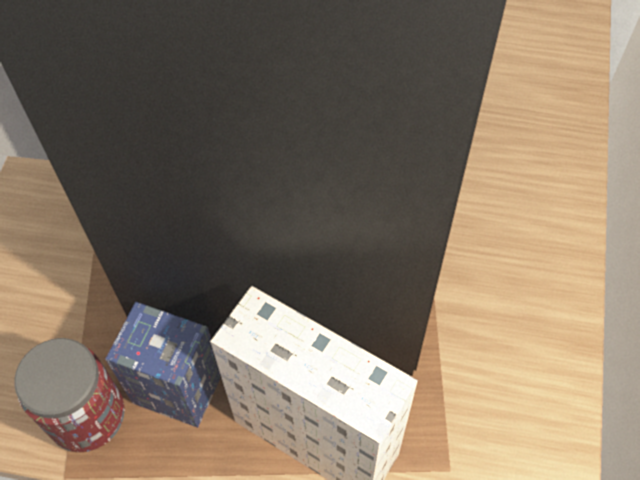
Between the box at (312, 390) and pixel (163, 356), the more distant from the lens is pixel (163, 356).
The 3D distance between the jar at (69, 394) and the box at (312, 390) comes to 24.2 cm.
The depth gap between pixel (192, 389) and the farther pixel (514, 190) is 20.5 cm.
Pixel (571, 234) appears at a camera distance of 98.0 cm.
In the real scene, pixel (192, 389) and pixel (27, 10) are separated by 42.4 cm, point to point.
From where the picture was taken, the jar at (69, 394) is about 76.6 cm away.
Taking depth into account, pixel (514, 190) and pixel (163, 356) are 47.2 cm apart.
